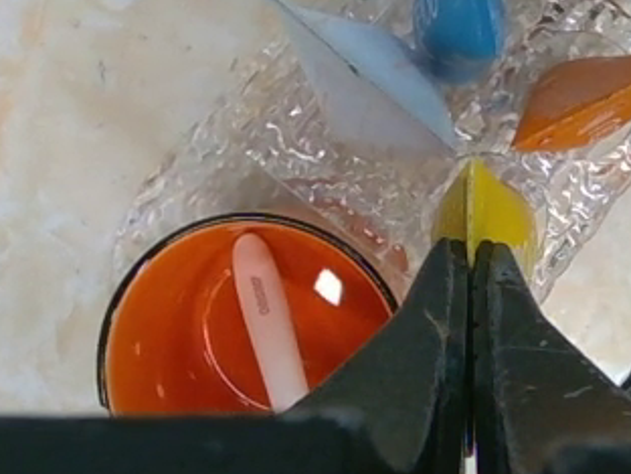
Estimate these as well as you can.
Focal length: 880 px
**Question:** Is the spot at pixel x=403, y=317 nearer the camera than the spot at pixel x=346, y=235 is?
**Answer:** Yes.

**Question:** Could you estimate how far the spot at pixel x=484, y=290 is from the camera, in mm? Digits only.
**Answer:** 118

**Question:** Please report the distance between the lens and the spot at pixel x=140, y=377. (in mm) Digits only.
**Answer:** 271

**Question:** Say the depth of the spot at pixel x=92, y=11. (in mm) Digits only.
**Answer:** 345

